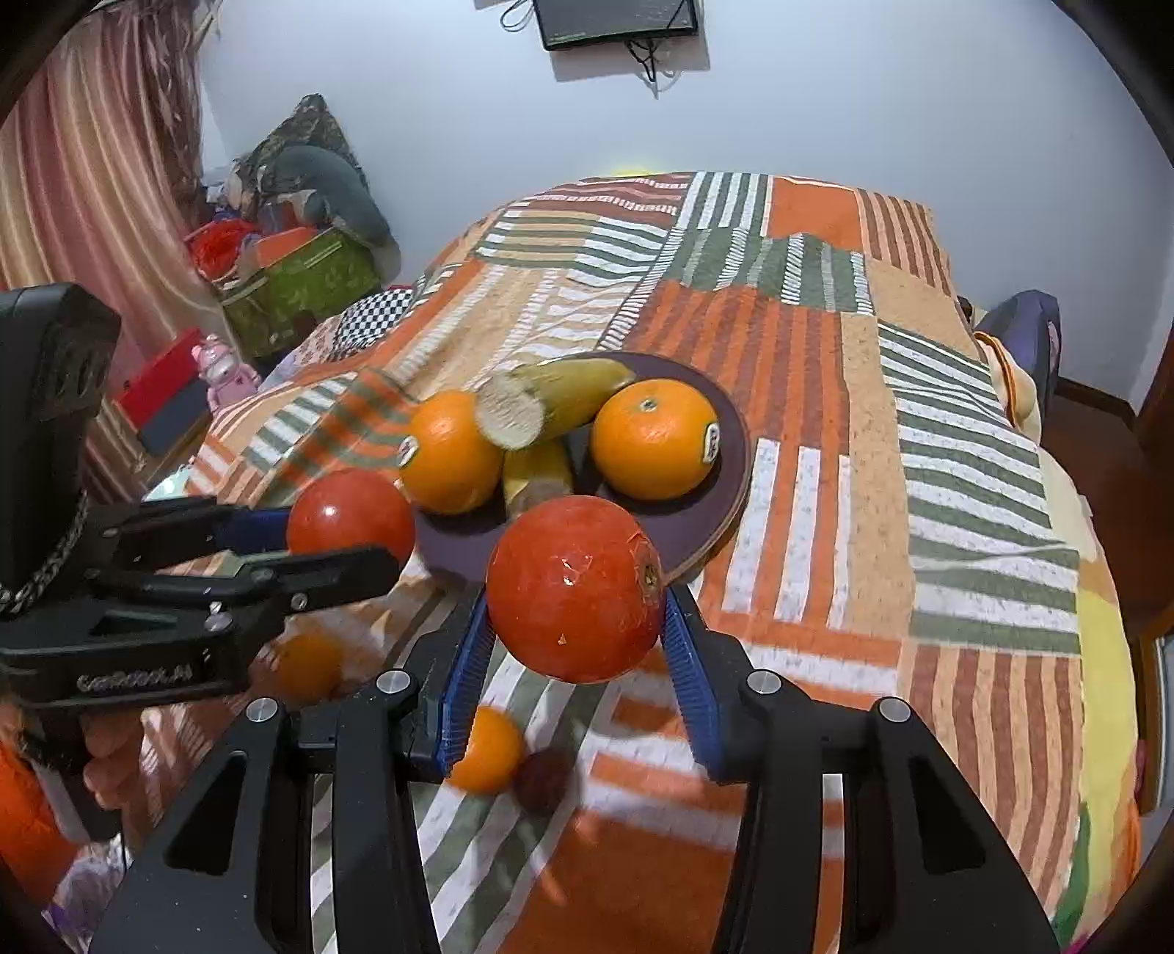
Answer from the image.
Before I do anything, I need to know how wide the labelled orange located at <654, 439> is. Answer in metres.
0.062 metres.

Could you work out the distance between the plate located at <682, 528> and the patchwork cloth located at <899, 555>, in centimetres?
10.9 centimetres.

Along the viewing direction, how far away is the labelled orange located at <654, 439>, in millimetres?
202 millimetres.

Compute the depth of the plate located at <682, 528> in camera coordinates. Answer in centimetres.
20.7 centimetres.

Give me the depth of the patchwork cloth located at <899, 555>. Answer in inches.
6.8 inches.

